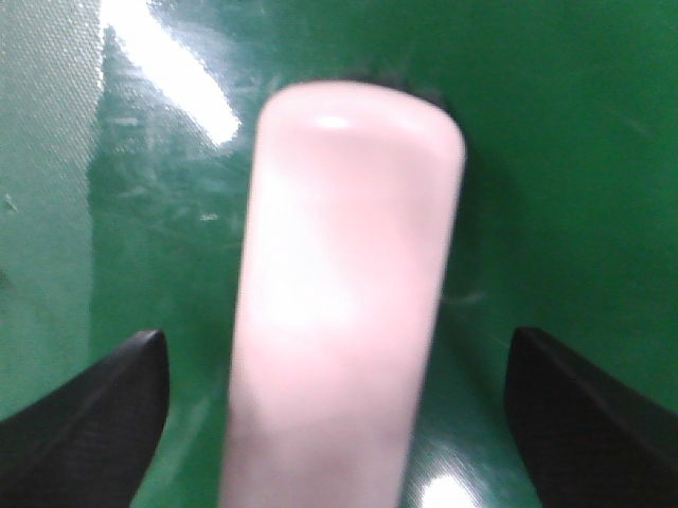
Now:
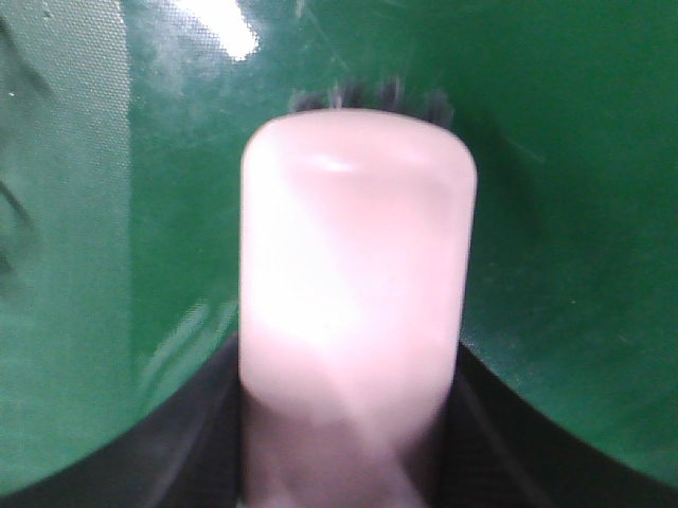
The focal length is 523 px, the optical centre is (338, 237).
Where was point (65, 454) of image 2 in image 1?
out of view
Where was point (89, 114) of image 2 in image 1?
[49, 299]
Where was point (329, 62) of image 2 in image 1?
hidden
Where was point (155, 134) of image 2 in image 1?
[119, 320]
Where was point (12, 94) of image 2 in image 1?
out of view
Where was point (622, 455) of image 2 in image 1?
out of view
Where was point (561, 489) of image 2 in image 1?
on the gripper
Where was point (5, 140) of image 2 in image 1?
out of view
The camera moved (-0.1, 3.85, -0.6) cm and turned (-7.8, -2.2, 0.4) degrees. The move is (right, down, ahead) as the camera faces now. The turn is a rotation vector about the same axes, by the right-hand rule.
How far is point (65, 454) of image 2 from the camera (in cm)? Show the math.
Match in image 1: out of view, so can't triangulate
Estimated depth: about 23.6 cm
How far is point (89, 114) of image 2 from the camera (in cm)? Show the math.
Match in image 1: (49, 299)
Lens distortion: small
With the camera's turn undone = (49, 299) rotated by (7.8, 2.2, -0.4) degrees = (77, 229)
Disparity in y = 229 - 114 = 115 px
Pixels from centre = 229 - 237 = -8 px
Depth = (focal length * move down - pixels from centre * move ahead) / disparity = (523 * 3.85 - (-8) * (-0.6)) / 115 = (2013.55 - 4.8) / 115 = 2008.75 / 115 = 17.5 cm
